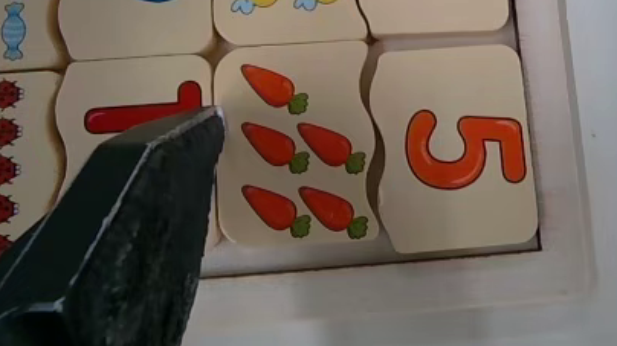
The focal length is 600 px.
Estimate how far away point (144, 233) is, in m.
0.069
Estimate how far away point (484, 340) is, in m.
0.109
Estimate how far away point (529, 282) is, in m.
0.109
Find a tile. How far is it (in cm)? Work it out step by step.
Pixel: (448, 107)
Edges: (444, 49), (461, 248)
Apparent size = sqrt((461 - 444)**2 + (248 - 49)**2) = 200 px
Real size ~ 3.6 cm
Distance = focal length * real size / apparent size = 600 * 3.6 / 200 = 10.8 cm
